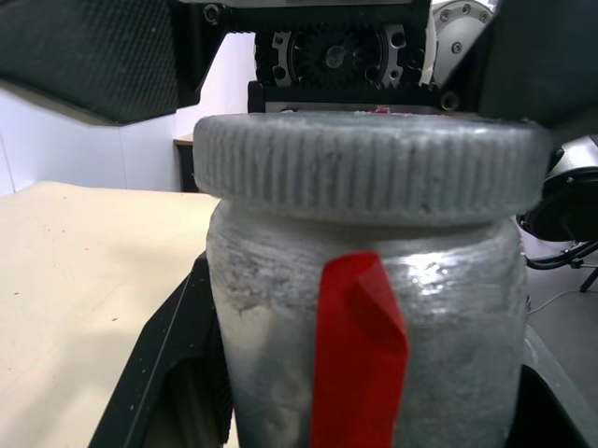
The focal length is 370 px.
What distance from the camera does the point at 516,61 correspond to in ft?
0.226

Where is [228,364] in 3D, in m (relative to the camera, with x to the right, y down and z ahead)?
(-0.012, 0.024, 0.063)

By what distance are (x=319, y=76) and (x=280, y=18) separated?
21 mm

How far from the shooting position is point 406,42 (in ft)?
0.367

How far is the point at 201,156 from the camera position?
63 mm

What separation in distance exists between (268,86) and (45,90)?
0.214 feet

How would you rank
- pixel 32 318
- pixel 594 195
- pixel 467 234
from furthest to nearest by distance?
pixel 32 318 > pixel 594 195 > pixel 467 234

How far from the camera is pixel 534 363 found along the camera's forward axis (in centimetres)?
6.3

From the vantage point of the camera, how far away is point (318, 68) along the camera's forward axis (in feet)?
0.390

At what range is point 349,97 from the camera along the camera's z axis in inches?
4.73

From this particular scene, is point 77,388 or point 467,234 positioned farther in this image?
point 77,388

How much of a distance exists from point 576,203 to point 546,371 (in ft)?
0.793

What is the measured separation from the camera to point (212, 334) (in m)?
0.064

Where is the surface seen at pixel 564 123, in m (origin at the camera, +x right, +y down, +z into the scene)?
(0.045, -0.017, 0.061)

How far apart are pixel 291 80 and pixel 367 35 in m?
0.028

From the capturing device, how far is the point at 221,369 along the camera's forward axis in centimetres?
6.5

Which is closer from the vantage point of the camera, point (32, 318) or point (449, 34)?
point (449, 34)
